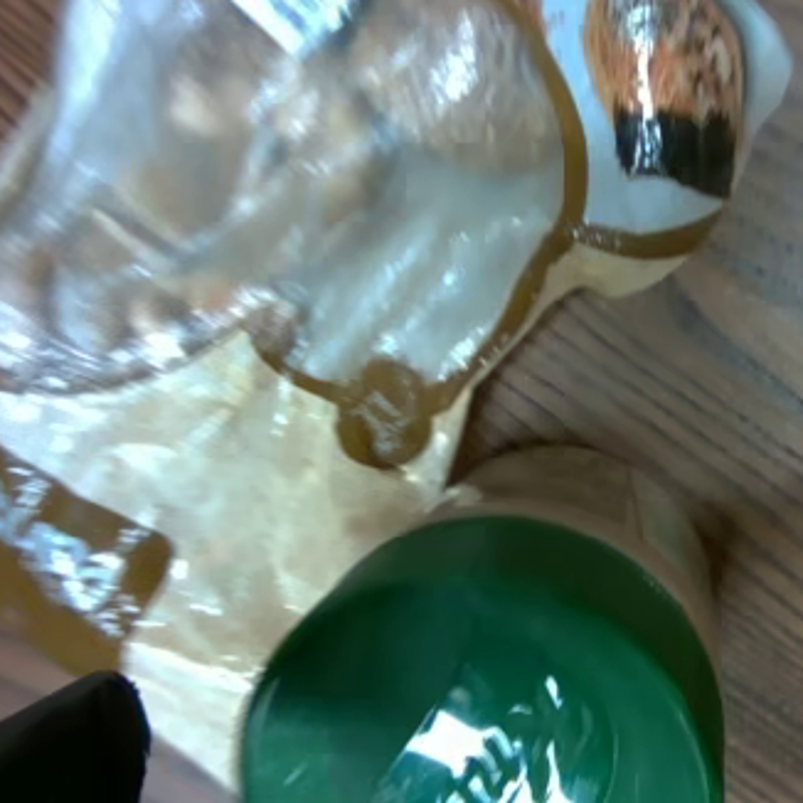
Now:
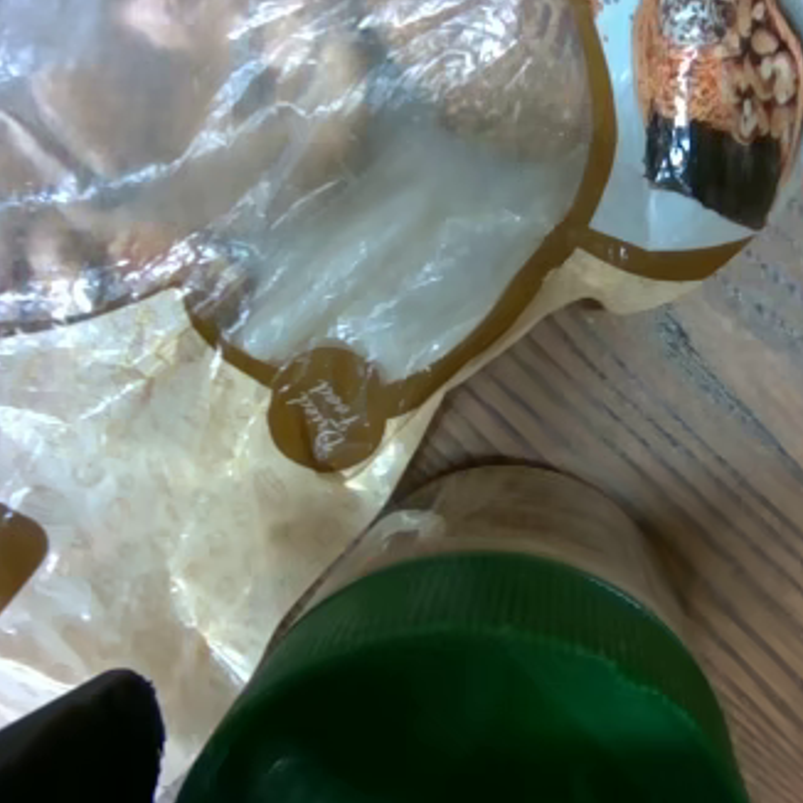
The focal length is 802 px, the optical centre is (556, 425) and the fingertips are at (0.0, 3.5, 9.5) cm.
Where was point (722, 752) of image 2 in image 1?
[688, 673]
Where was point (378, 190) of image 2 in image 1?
[392, 221]
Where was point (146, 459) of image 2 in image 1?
[242, 474]
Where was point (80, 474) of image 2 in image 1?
[192, 492]
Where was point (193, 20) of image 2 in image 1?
[224, 109]
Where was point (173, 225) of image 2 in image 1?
[235, 277]
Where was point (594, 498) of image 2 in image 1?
[611, 465]
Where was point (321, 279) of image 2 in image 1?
[361, 304]
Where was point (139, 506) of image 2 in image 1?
[242, 514]
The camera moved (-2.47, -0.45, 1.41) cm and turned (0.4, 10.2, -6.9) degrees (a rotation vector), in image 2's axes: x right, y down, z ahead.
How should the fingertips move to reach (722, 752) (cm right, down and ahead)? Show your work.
Same point in image 1: (688, 673)
Lens distortion: small
Without the rotation = (688, 673) rotated by (-0.4, -10.2, 6.9) degrees = (514, 682)
Shift in x = 514 - 722 = -208 px
Pixels from centre = 514 - 556 = -42 px
Depth = (focal length · move right - pixels from centre · move ahead) / shift = (802 · (-2.47) - (-42) · 1.41) / (-208) = (-1980.94 - (-59.22)) / (-208) = -1921.72 / (-208) = 9.2 cm
Right of the camera = (x - centre x) · depth / focal length = (722 - 556) · 9.2 / 802 = 1.9 cm
Down from the camera = (y - centre y) · depth / focal length = (752 - 425) · 9.2 / 802 = 3.8 cm
Offset = (right, down, depth) - fingertips = (1.9, 3.8, 9.2) - (0.0, 3.5, 9.5) = (1.9, 0.3, -0.3) cm
Between the fingers? yes
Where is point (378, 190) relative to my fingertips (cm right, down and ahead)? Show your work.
Same point in image 1: (392, 221)
Lens distortion: small
Without the rotation = (392, 221) rotated by (-0.4, -10.2, 6.9) degrees = (264, 189)
Shift in x = 264 - 378 = -114 px
Pixels from centre = 264 - 556 = -292 px
Depth = (focal length · move right - pixels from centre · move ahead) / shift = (802 · (-2.47) - (-292) · 1.41) / (-114) = (-1980.94 - (-411.72)) / (-114) = -1569.22 / (-114) = 13.8 cm
Right of the camera = (x - centre x) · depth / focal length = (378 - 556) · 13.8 / 802 = -3.1 cm
Down from the camera = (y - centre y) · depth / focal length = (190 - 425) · 13.8 / 802 = -4.0 cm
Offset = (right, down, depth) - fingertips = (-3.1, -4.0, 13.8) - (0.0, 3.5, 9.5) = (-3.1, -7.5, 4.3) cm
Between the fingers? no
